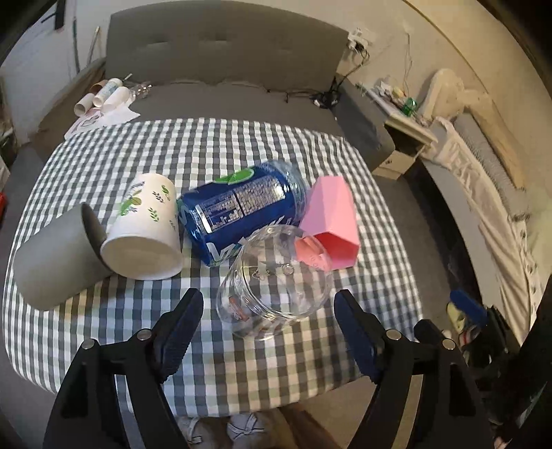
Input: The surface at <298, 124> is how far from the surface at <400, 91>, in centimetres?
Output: Estimated: 89.7 centimetres.
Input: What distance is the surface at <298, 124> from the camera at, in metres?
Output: I'd say 0.737 metres.
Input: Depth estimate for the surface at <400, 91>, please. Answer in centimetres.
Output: I'd say 91.7 centimetres.
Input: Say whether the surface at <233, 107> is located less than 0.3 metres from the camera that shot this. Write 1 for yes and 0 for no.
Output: 0
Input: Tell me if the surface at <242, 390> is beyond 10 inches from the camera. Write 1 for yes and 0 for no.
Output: 0
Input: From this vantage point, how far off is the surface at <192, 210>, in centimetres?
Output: I'd say 14.7 centimetres.
